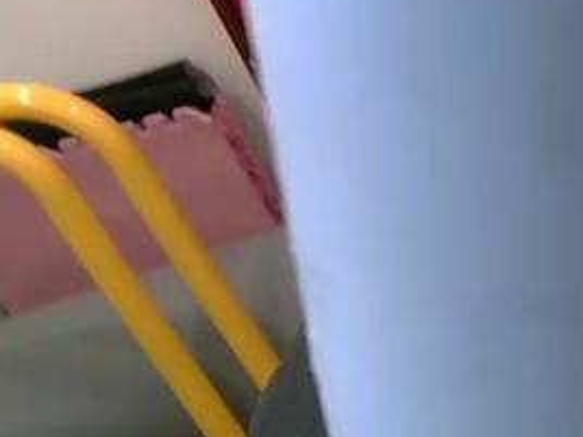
camera range to the point at (453,118) = 0.050 metres.
front-most of the point at (579,390), the point at (103,129) = The point at (579,390).
farther object (the point at (490,225) | the point at (140,325)) = The point at (140,325).
measured depth of the point at (492,122) = 0.049 metres.
